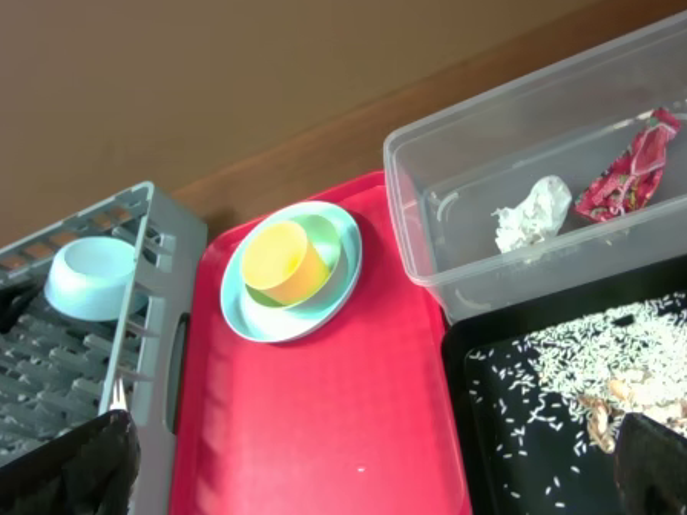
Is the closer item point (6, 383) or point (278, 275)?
point (278, 275)

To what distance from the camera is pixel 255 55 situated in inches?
25.54

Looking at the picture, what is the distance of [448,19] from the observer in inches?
24.49

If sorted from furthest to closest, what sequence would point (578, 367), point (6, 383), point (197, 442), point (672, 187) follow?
point (6, 383) → point (197, 442) → point (672, 187) → point (578, 367)

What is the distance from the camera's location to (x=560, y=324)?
41.6cm

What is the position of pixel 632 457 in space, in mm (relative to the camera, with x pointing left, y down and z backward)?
(-52, 36, -85)

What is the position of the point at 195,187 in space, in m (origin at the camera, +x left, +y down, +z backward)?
(0.230, -0.109, -0.792)

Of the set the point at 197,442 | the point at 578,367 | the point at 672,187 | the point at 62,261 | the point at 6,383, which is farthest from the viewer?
the point at 6,383

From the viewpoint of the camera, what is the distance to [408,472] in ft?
1.350

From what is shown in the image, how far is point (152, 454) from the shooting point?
0.499 m

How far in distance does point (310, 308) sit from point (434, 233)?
152 mm

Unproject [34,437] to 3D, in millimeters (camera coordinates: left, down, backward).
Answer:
(372, 218, -623)

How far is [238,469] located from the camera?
1.602 ft

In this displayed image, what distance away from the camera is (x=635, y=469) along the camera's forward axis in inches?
3.32

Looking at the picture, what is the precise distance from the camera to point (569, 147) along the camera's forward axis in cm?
50.5

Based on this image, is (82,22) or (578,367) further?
(82,22)

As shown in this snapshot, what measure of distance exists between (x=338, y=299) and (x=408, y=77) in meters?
0.351

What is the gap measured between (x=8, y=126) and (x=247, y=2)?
0.387 metres

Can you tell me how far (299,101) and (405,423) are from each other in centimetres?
47.0

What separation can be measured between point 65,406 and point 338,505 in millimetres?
362

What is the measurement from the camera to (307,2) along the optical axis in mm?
597

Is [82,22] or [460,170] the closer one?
[460,170]

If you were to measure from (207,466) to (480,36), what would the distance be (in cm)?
60.8
